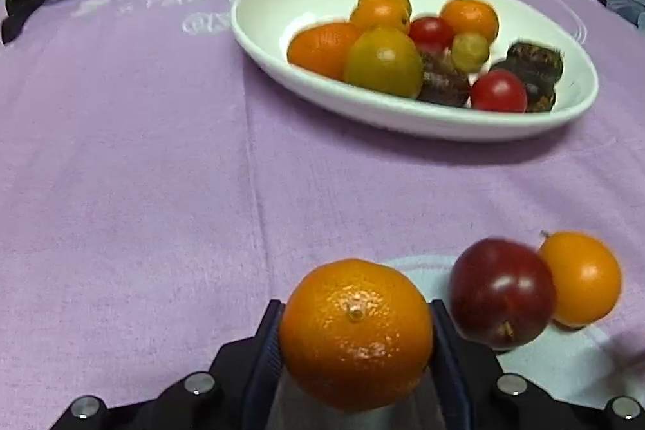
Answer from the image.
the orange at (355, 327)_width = 40 mm
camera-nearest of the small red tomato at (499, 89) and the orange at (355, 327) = the orange
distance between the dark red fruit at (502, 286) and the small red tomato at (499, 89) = 112 mm
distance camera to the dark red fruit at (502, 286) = 115 mm
